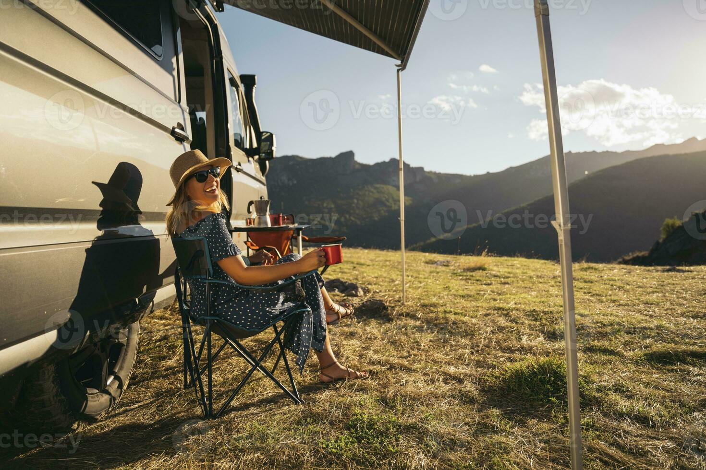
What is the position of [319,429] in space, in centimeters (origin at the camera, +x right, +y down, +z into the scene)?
(-16, 93, 183)

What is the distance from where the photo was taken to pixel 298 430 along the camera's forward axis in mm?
1830

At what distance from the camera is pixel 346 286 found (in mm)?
4789

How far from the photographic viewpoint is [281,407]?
6.80 feet

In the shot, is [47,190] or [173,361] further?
[173,361]

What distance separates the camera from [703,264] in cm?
742

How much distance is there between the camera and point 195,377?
2441mm

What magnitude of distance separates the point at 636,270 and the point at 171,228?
765 cm

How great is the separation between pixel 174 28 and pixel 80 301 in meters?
1.81

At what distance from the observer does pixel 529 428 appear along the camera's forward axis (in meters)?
1.85

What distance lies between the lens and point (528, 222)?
57125mm

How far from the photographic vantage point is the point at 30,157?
3.88 ft

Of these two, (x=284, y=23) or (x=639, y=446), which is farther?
(x=284, y=23)

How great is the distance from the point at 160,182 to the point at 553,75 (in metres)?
1.94

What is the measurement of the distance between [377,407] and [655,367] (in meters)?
1.93

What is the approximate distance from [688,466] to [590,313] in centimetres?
252

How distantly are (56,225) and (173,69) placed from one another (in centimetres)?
140

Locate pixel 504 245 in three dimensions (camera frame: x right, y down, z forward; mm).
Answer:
(19720, 1411, 49969)

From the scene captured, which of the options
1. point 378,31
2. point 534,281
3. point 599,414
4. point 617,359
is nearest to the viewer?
point 599,414

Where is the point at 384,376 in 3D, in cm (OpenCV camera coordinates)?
(20, 91, 245)

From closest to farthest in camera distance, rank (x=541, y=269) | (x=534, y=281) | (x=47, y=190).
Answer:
(x=47, y=190)
(x=534, y=281)
(x=541, y=269)

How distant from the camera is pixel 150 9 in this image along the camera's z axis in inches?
82.8

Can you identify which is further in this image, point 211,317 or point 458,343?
point 458,343
